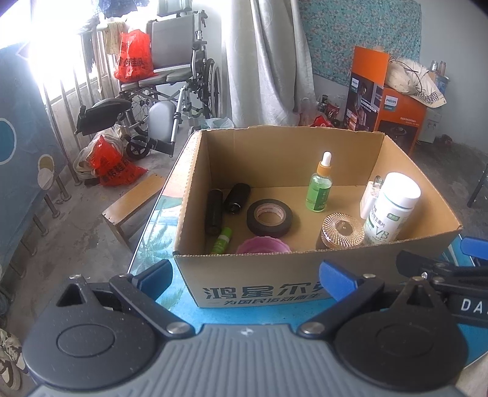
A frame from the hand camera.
Operator: From the camera's view, does the cardboard box near (277, 160) sit to the right or to the left of the white bottle near (399, 194)?
Robot: Left.
Operator: What 3D move in camera directions (left/right, up/down, forward/back) takes the white bottle near (399, 194) to the position of the green dropper bottle near (321, 182)? Answer in millimetres. No need to be exact.
Robot: Left by 74 millimeters, then up by 22 millimeters, then forward by 94 millimeters.
Operator: Is the green dropper bottle near (321, 182) skinnier than 52 millimeters?
Robot: Yes.
Operator: Imagine the robot picked up the white bottle near (399, 194) and placed it at the cardboard box near (277, 160). Would it have moved the object closer to the camera or farther from the camera?
Robot: Farther.
